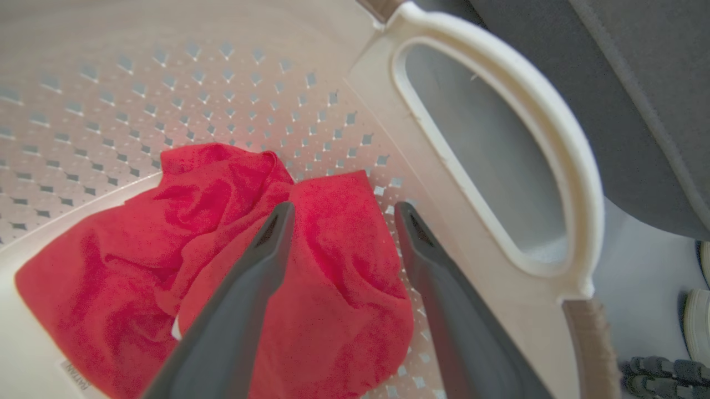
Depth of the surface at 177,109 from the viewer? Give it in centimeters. 13.9
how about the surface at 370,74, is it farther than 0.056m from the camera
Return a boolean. True
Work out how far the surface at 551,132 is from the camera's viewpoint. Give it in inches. 2.4
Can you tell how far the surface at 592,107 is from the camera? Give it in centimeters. 23.8
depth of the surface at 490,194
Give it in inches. 12.1
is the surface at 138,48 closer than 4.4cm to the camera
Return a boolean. False
